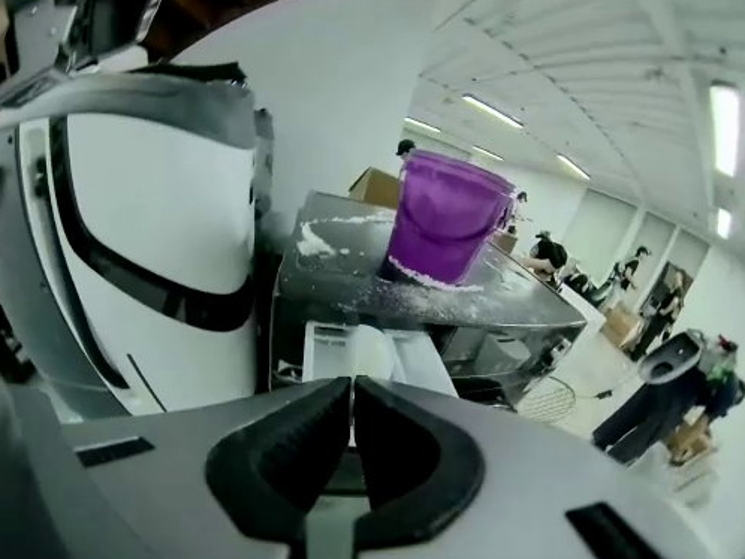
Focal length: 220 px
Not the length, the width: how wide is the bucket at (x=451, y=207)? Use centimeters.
12.9 centimeters.
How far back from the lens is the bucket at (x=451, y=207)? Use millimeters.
260 millimeters.
